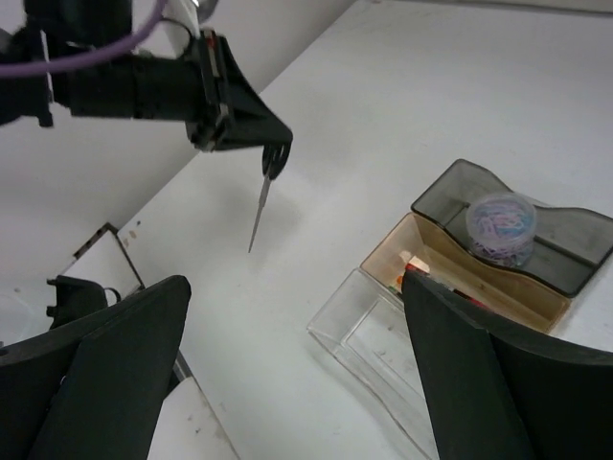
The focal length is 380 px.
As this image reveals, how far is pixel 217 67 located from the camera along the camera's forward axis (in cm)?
34.5

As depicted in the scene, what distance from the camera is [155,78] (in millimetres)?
316

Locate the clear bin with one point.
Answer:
[383, 335]

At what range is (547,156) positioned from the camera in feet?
1.37

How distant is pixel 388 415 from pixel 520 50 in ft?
1.66

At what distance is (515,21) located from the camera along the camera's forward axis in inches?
21.73

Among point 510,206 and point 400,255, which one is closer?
point 510,206

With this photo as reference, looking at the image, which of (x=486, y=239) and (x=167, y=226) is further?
(x=167, y=226)

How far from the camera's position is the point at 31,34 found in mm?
262

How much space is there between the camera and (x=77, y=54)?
275 millimetres

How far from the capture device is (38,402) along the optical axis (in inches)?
2.63

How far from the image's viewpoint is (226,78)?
1.142 ft

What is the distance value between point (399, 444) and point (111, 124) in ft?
2.18

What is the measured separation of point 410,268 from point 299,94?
0.43 m

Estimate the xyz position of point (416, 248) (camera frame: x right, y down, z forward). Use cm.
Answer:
(11.8, 1.8, 41.5)

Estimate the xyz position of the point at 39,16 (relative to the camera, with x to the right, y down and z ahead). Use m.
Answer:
(-0.185, -0.149, 0.258)

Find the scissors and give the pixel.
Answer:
(265, 192)

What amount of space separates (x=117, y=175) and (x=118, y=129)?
0.09 m

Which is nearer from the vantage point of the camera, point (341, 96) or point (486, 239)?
point (486, 239)
